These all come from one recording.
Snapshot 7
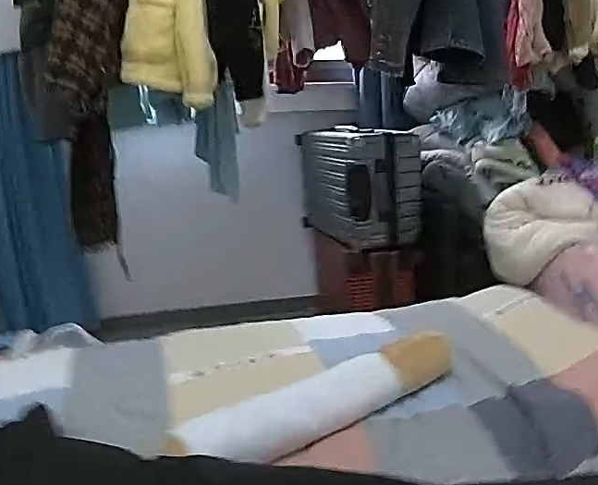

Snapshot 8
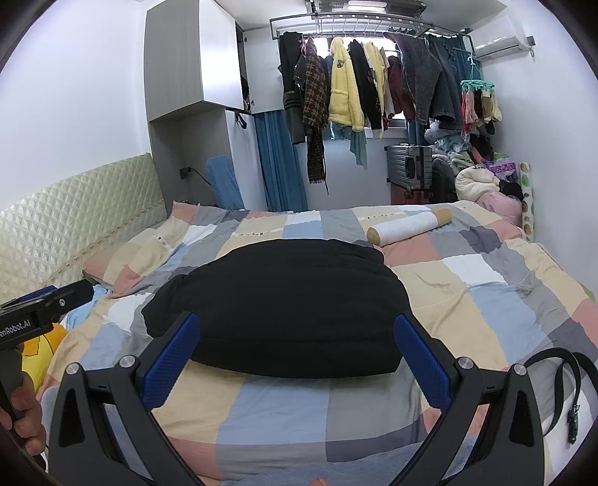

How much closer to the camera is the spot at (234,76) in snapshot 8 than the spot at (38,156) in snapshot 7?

0.57 m.

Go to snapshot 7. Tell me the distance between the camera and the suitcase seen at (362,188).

Approx. 1.94 m.

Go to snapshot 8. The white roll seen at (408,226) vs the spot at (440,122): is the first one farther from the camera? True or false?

False.

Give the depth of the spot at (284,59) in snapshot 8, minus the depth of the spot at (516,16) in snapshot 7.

-0.34 m.

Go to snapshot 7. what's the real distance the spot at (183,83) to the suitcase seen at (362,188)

Approx. 0.83 m.

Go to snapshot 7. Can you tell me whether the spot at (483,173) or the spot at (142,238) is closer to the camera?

The spot at (483,173).

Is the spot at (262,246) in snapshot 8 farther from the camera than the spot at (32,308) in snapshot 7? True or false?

False.

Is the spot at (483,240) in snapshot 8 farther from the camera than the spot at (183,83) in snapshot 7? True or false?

False.

